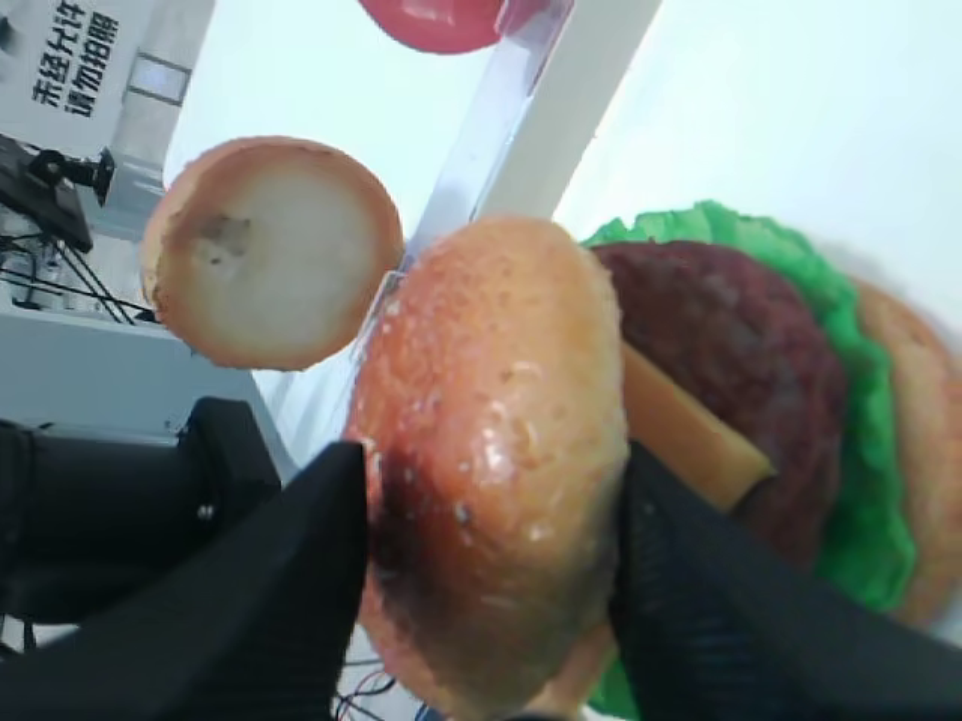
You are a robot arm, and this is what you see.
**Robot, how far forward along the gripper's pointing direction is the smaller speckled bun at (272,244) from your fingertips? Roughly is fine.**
roughly 16 cm

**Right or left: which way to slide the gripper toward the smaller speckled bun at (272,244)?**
left

